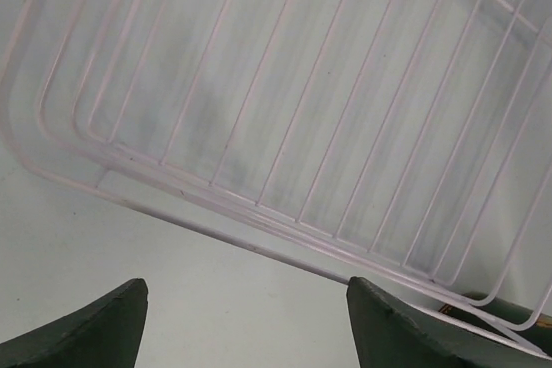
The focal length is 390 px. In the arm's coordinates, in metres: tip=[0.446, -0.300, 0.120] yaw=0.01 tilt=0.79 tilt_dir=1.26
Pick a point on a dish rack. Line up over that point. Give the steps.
Dish rack: at (377, 131)
Spot straight below the gripper: (200, 238)
Error right in the picture ≈ 0.126 m
Error up in the picture ≈ 0.070 m
Picture right, in the arm's axes = (cos(yaw), sin(yaw)) = (cos(0.01), sin(0.01)) = (1.000, 0.010)
Picture up, in the arm's axes = (-sin(yaw), cos(yaw)) = (-0.010, 1.000)
Move = error right * picture right + error up * picture up = 0.126 * (1.000, 0.010) + 0.070 * (-0.010, 1.000) = (0.125, 0.071) m
New position = tip + move = (0.446, -0.300) + (0.125, 0.071) = (0.571, -0.229) m
Distance to move = sqrt(0.125^2 + 0.071^2) = 0.144 m
Lined up before the move (within 0.02 m)? 0.144 >= 0.02, so no
